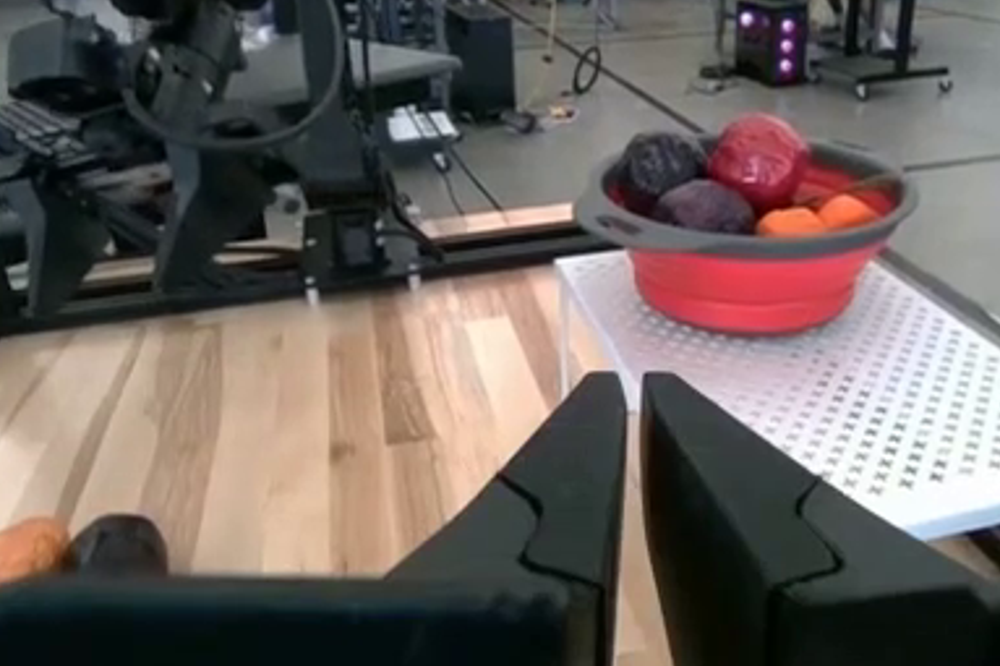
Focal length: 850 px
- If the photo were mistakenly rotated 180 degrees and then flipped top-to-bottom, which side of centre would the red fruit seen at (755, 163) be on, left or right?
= left
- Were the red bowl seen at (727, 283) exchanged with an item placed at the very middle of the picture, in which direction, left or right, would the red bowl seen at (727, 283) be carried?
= left
